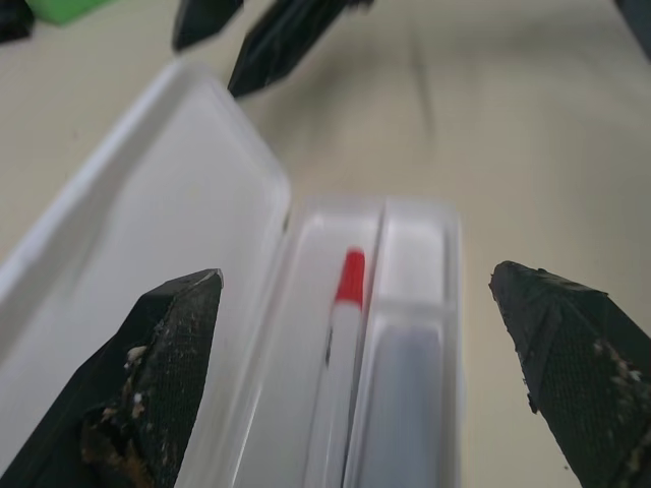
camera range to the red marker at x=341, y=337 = 18.2 centimetres
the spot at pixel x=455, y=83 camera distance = 29.1 centimetres
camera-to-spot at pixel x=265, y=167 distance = 20.5 centimetres
